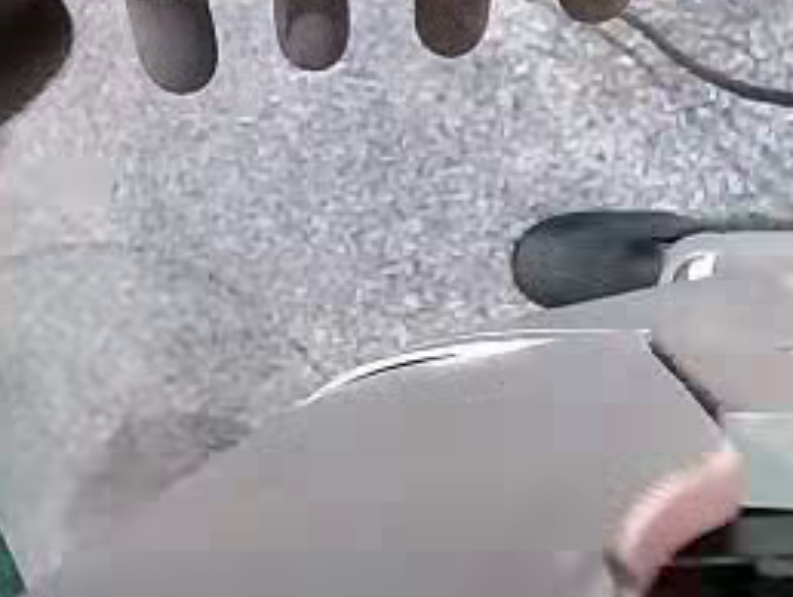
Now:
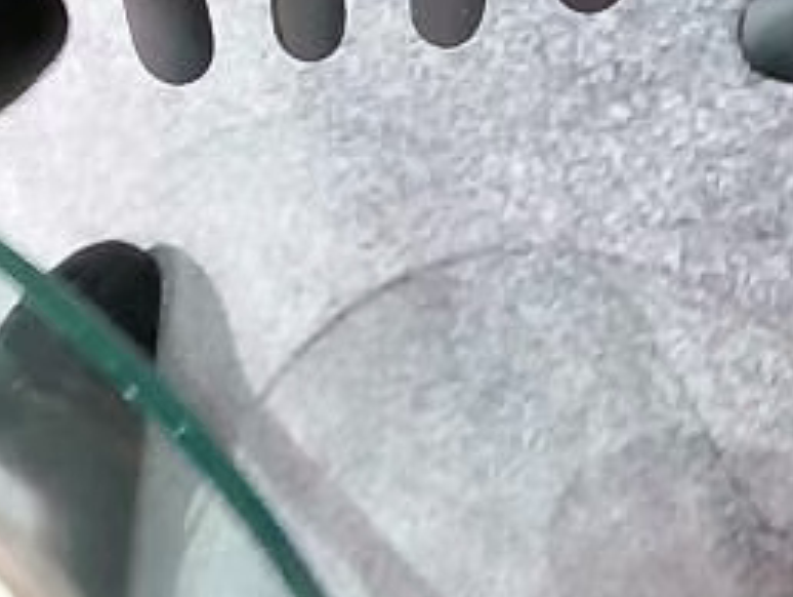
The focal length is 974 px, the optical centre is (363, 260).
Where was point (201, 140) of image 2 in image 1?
[33, 236]
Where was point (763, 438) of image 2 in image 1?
out of view
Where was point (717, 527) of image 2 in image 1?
out of view
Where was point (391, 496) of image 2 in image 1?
out of view
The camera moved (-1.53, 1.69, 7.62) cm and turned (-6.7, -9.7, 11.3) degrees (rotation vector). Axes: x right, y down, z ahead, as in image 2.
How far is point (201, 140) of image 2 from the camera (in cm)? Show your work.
Match in image 1: (33, 236)
Lens distortion: small
With the camera's turn undone = (33, 236) rotated by (6.7, 9.7, -11.3) degrees = (197, 172)
Disparity in y = 172 - 140 = 32 px
Pixels from centre = 172 - 260 = -88 px
Depth = (focal length * move down - pixels from centre * move ahead) / disparity = (974 * 1.69 - (-88) * 7.62) / 32 = (1646.06 - (-670.56)) / 32 = 2316.62 / 32 = 72.4 cm
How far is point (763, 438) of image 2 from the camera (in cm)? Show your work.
Match in image 1: out of view, so can't triangulate
Depth: about 59.6 cm
